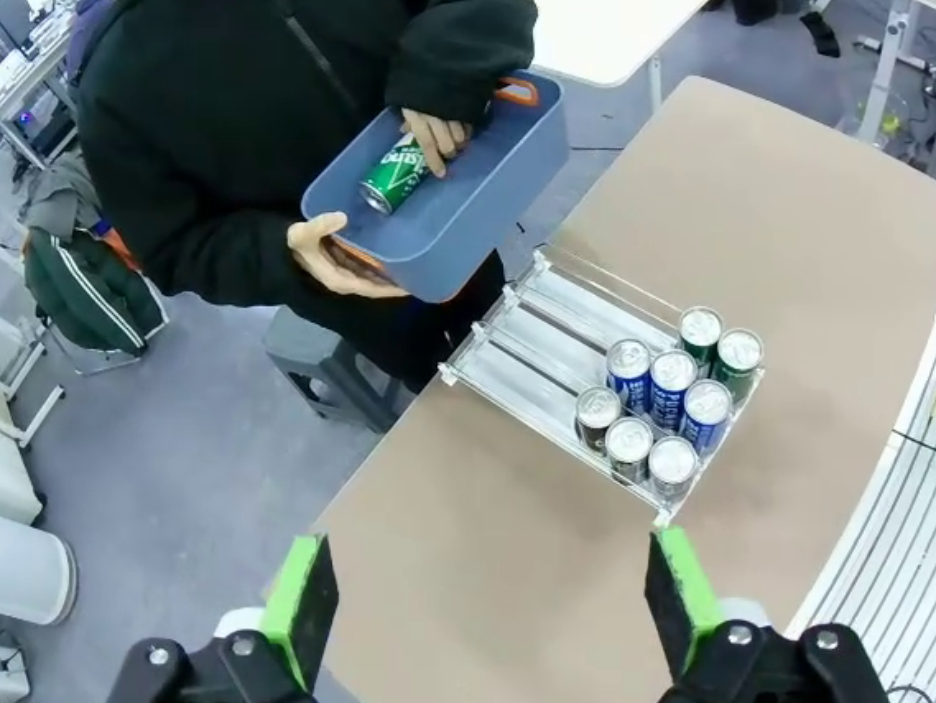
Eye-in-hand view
Taking its longest dimension, the green can seen at 393,180 measures about 0.088 m.
From the lens, the green can seen at 393,180 is about 0.642 m away.
